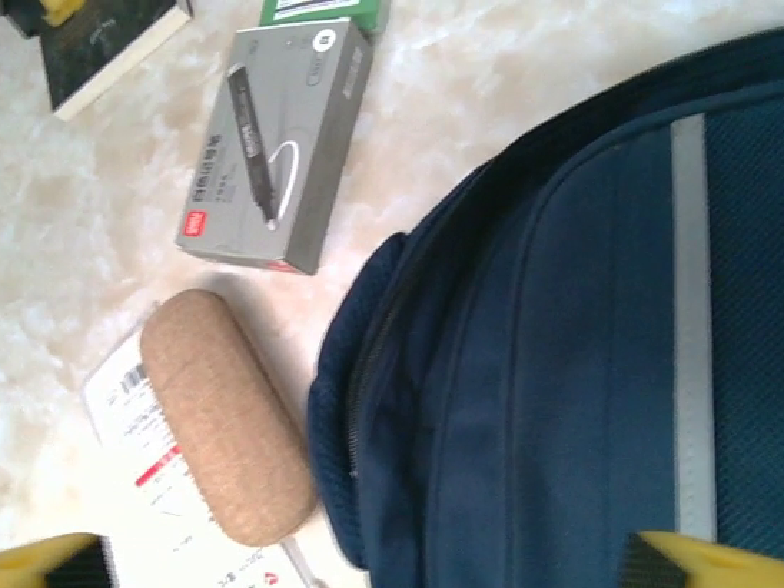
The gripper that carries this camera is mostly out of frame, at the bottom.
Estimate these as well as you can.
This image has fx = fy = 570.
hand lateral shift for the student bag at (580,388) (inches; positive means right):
2.8
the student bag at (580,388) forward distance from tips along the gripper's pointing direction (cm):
9.4
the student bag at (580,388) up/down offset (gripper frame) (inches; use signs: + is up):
-0.8
